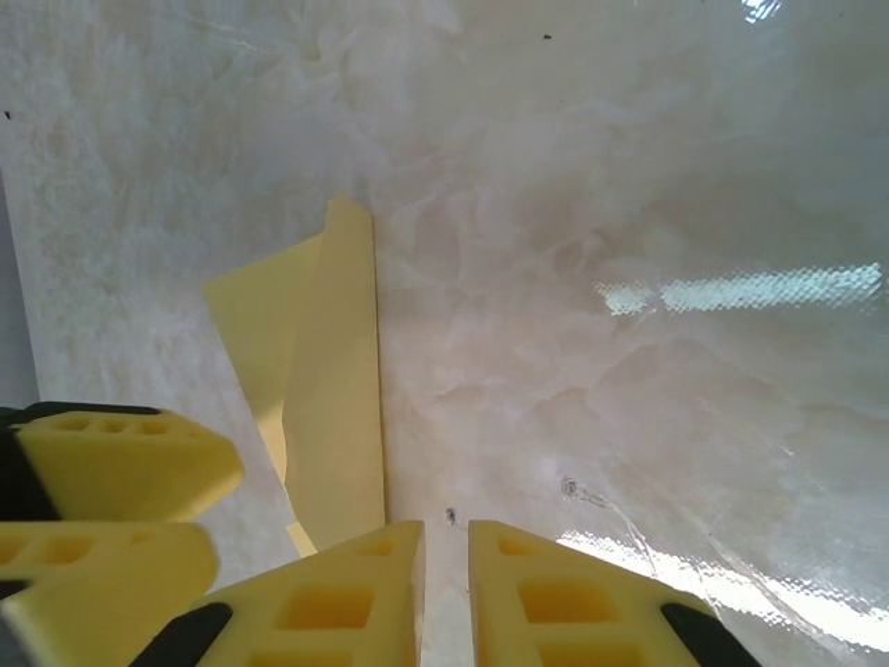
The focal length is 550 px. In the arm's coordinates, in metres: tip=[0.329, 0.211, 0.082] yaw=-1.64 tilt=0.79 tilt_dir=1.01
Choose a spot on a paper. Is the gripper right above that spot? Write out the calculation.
Paper: at (335, 403)
Where the gripper would land: (625, 447)
Error right in the image ≈ -0.095 m
Error up in the image ≈ 0.002 m
Image right, in the arm's axes = (cos(yaw), sin(yaw)) = (cos(-1.64), sin(-1.64)) = (-0.069, -0.998)
Image up, in the arm's axes = (-sin(yaw), cos(yaw)) = (0.998, -0.069)
Move = error right × image right + error up × image up = -0.095 × (-0.069, -0.998) + 0.002 × (0.998, -0.069) = (0.009, 0.095) m
Target = tip + move = (0.329, 0.211) + (0.009, 0.095) = (0.338, 0.306) m
Distance to move = √(0.009² + 0.095²) = 0.095 m
Lined up (within 0.02 m)? 0.095 ≥ 0.02, so no
